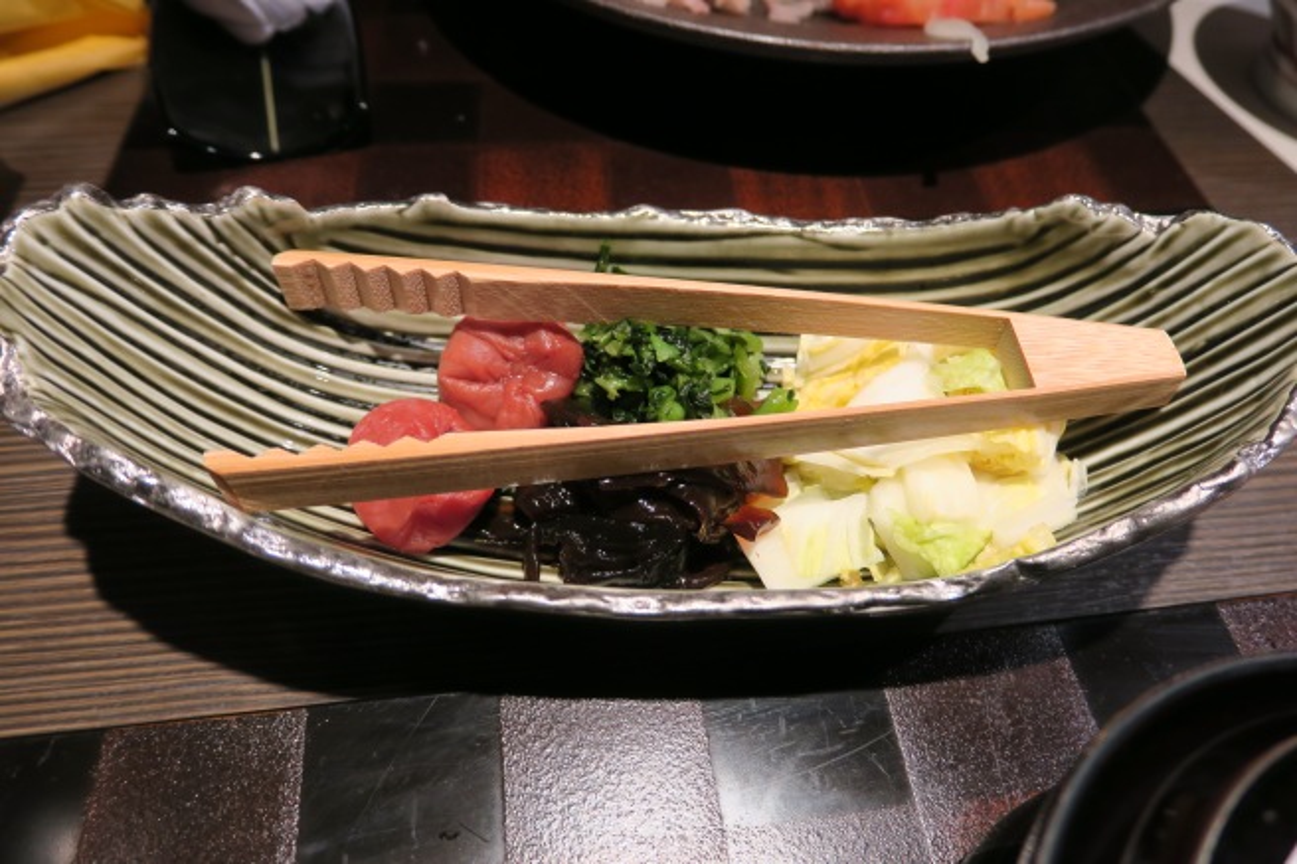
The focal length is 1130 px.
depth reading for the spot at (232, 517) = 7.0in
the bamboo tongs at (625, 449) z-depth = 7.3in
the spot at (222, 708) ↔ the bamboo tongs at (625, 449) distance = 3.1in
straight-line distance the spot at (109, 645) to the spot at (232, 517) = 1.5in
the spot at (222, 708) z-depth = 7.4in
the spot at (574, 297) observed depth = 8.2in
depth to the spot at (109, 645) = 7.6in
